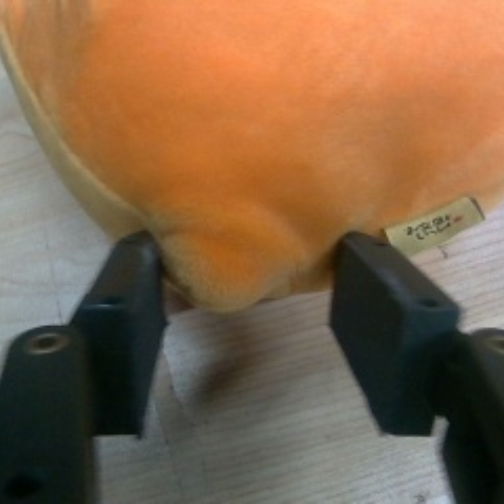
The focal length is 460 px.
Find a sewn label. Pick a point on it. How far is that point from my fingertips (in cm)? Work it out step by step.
Where the fingertips would meet: at (246, 282), depth ≈ 11.4 cm
Sewn label: at (433, 225), depth ≈ 8.8 cm
Forward = object depth − fingertip depth = 8.8 − 11.4 = -2.6 cm
Right of the fingertips ≈ 3.4 cm
Down from the fingertips ≈ -1.3 cm
Distance = √(forward² + right² + down²) = √((-2.6)² + 3.4² + (-1.3)²) = 4.5 cm
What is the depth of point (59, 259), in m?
0.153
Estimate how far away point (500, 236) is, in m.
0.141
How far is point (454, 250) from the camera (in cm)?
14.0
